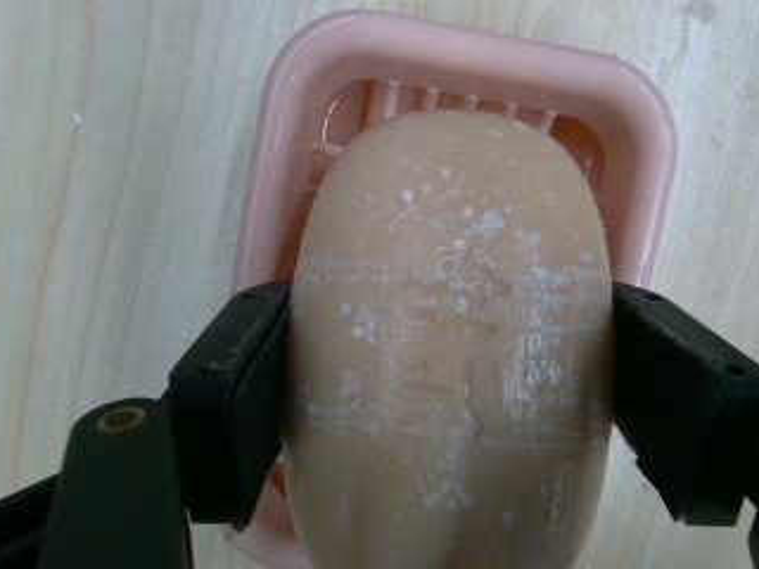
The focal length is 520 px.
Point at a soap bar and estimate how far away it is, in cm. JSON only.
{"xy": [444, 430], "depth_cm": 7.2}
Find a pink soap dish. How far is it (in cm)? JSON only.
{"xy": [371, 65], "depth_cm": 10.7}
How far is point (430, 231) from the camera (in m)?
0.076
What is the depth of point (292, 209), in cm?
11.5
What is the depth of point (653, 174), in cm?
10.6
